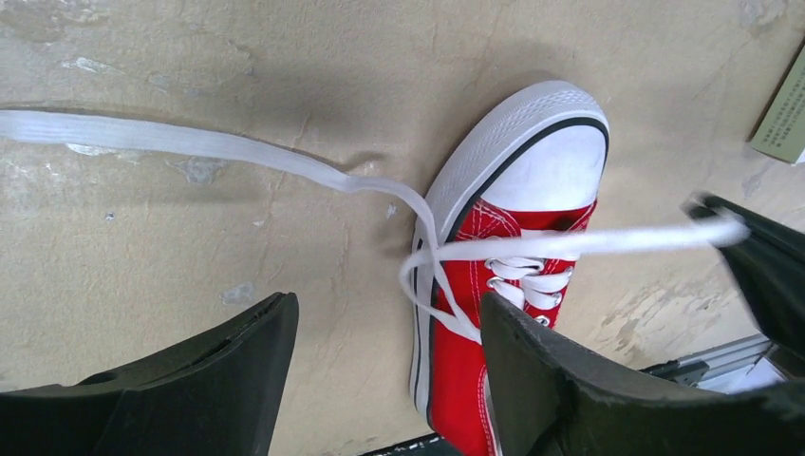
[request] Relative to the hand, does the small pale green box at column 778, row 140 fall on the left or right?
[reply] right
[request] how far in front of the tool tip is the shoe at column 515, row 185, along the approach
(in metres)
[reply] 0.053
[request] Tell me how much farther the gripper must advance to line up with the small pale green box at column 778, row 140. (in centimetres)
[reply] 16.3
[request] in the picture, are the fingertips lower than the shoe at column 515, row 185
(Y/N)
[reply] Y.
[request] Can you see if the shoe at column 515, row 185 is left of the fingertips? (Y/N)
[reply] N.
